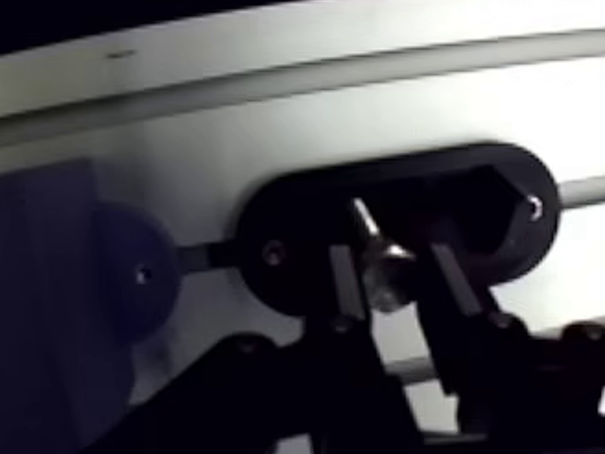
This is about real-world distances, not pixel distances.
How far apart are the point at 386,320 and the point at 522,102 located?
0.276 feet

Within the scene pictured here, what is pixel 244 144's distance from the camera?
0.712 ft

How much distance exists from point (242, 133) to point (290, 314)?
0.057 m

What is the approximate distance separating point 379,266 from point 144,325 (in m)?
0.080

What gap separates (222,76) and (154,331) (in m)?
0.082

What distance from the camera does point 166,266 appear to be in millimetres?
212

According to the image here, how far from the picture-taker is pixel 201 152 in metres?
0.216

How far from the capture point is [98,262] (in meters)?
0.199

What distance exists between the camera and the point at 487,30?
217 mm

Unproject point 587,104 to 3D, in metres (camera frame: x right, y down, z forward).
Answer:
(0.097, -0.041, 0.223)

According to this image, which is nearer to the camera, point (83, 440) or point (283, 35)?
point (83, 440)

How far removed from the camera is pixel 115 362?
20.0 centimetres

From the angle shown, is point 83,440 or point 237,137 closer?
point 83,440

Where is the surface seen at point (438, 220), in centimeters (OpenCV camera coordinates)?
(4.2, -0.2, 21.5)

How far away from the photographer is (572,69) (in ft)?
0.726

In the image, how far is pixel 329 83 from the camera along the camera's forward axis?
0.723 ft

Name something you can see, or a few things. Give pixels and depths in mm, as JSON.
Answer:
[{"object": "black oval holder", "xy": [504, 207], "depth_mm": 218}]
